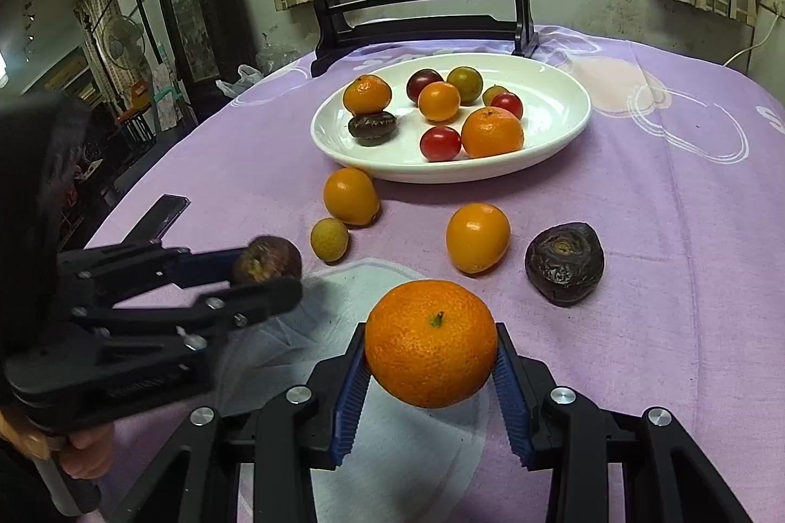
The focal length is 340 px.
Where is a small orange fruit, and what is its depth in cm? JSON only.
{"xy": [428, 334], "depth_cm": 9.5}
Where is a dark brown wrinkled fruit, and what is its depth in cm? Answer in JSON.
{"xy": [268, 257], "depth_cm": 15.4}
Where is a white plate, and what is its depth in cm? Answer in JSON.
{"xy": [555, 101], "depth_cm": 29.3}
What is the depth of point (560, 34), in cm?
45.6
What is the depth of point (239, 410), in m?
0.148
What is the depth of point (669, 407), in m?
0.119
